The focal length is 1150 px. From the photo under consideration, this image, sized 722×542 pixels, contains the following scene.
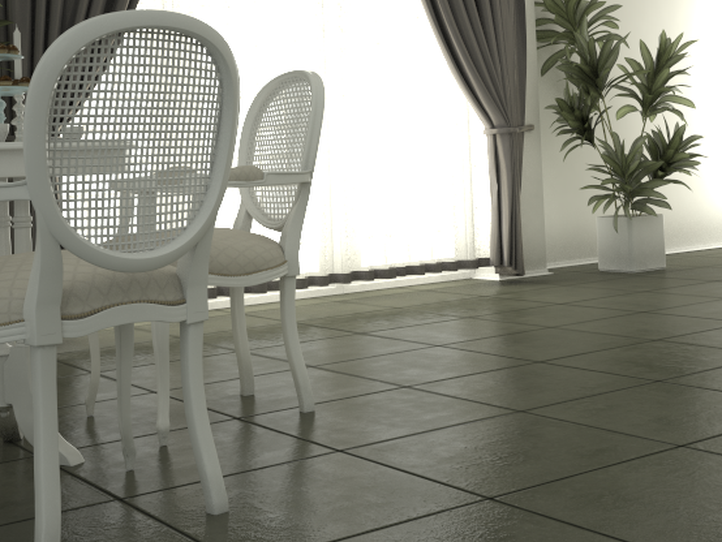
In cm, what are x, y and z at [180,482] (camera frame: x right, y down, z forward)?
(-42, 50, 288)

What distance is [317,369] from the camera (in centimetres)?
435

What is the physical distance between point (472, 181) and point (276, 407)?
3.53 meters

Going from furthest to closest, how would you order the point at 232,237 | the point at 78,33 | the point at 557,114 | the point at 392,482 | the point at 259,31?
the point at 557,114, the point at 259,31, the point at 232,237, the point at 392,482, the point at 78,33

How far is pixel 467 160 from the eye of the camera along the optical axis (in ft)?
22.9

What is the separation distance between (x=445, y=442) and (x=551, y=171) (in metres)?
5.00

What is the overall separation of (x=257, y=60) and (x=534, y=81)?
81.0 inches

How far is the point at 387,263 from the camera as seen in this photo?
7.10m

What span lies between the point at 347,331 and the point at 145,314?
2.87m

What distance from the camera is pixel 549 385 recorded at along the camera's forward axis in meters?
3.77

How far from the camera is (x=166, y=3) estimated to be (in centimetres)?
586

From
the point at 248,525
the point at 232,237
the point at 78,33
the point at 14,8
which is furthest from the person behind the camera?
the point at 14,8

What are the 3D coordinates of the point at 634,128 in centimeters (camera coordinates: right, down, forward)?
(200, -104, 827)

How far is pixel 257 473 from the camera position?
9.56 feet

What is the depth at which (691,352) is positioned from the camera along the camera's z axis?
4.21m

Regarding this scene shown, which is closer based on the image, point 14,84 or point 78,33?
point 78,33

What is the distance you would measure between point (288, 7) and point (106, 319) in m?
4.13

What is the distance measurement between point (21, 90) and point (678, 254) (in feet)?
20.2

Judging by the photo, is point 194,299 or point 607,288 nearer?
point 194,299

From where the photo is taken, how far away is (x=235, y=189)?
613 centimetres

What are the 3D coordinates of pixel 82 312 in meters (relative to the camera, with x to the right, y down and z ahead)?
(-0.55, 0.08, 2.39)

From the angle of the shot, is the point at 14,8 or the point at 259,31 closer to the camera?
the point at 14,8

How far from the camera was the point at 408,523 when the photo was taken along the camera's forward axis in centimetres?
243
